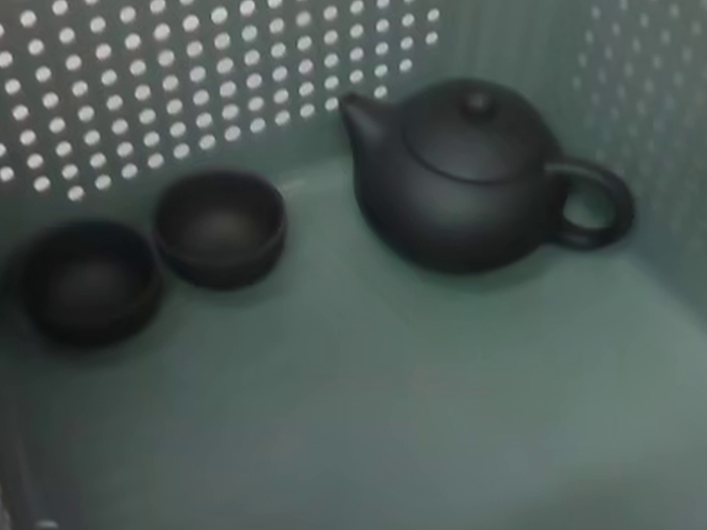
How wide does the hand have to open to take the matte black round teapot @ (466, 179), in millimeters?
Just about 84 mm.
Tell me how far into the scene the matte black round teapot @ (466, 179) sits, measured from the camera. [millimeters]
Close to 387 mm.
